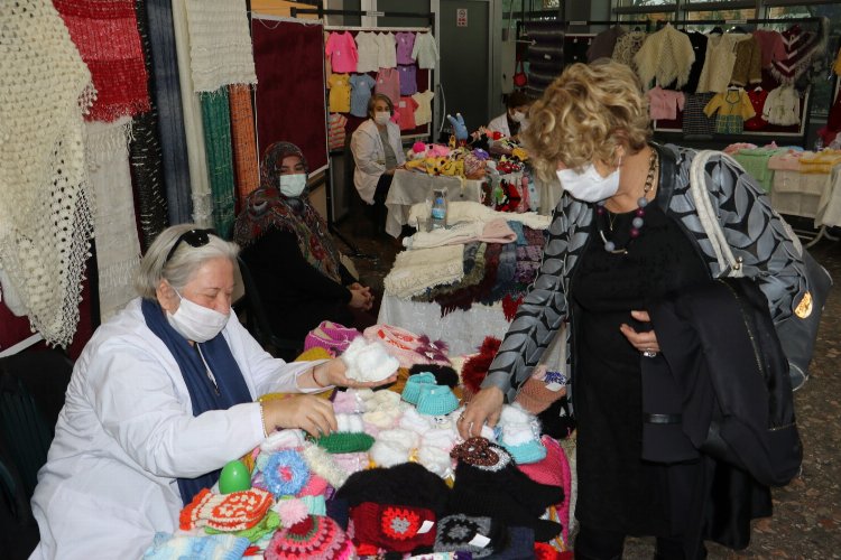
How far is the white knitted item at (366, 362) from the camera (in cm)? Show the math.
Endpoints: (342, 359), (398, 360)
Physical size: about 16.4 cm
Apparent size = sqrt((398 - 342)^2 + (360 - 359)^2) = 56 px
Focal length: about 720 px
Distance = focal length * physical size / apparent size = 720 * 16.4 / 56 = 210.9 cm
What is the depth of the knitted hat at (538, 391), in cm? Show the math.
Endpoints: (545, 368), (516, 402)
Physical size: about 15.3 cm
Apparent size = sqrt((545 - 516)^2 + (402 - 368)^2) = 45 px
Distance = focal length * physical size / apparent size = 720 * 15.3 / 45 = 244.8 cm
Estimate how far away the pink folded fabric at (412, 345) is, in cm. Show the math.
Endpoints: (363, 335), (450, 362)
Physical size: about 33.7 cm
Apparent size = sqrt((450 - 363)^2 + (362 - 335)^2) = 91 px
Distance = focal length * physical size / apparent size = 720 * 33.7 / 91 = 266.6 cm
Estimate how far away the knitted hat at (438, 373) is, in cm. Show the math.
Endpoints: (409, 368), (458, 384)
Physical size: about 16.8 cm
Apparent size = sqrt((458 - 409)^2 + (384 - 368)^2) = 52 px
Distance = focal length * physical size / apparent size = 720 * 16.8 / 52 = 232.6 cm
